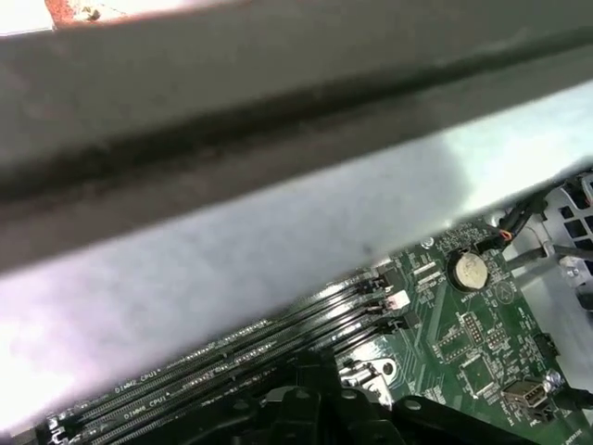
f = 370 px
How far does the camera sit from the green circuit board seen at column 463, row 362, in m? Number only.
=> 0.186
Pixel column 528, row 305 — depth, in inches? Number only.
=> 8.8
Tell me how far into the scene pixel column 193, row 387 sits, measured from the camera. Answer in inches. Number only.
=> 5.9
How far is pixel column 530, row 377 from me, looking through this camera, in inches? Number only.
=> 7.5
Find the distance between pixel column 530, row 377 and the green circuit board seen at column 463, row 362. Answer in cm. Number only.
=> 3.9
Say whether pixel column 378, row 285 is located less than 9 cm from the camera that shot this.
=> no
